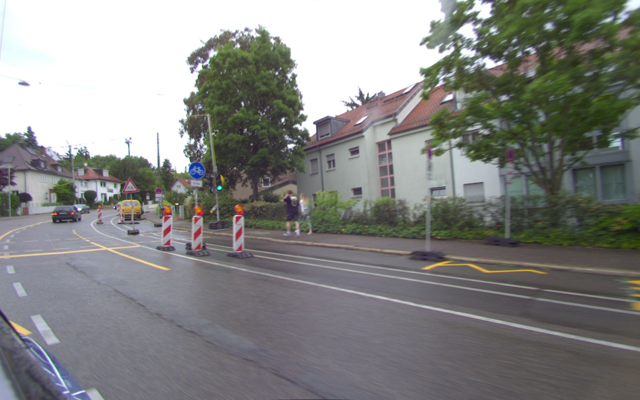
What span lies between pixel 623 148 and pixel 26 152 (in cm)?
7739

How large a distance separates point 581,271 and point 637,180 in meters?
9.56

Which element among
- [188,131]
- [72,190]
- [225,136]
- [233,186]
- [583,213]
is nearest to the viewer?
[583,213]

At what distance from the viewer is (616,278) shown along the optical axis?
6051 millimetres

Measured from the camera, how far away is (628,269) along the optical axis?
6170 mm

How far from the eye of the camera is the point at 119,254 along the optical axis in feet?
35.2

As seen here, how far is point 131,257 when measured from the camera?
1019 centimetres

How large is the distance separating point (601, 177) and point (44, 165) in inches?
2945

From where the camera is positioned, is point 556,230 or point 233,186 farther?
point 233,186

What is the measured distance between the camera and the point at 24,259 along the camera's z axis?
32.4 feet

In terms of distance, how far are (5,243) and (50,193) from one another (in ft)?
179

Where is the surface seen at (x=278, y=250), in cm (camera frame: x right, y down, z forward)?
(-120, 163, 1077)

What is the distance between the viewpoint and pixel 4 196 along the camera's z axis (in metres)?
42.8

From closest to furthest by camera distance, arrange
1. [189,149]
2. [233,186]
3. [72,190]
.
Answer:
1. [189,149]
2. [233,186]
3. [72,190]

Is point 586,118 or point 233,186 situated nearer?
point 586,118

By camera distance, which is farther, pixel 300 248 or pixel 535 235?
pixel 300 248

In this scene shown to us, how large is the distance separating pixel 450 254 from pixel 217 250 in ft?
24.0

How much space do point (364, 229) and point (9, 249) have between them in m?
13.4

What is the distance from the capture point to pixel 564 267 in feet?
22.2

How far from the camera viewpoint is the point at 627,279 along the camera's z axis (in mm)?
5858

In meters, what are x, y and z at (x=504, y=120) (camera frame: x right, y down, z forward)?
(6.23, -2.52, 10.92)

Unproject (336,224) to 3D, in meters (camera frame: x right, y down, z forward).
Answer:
(0.90, 1.03, 13.88)

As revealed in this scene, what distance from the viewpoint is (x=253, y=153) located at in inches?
824
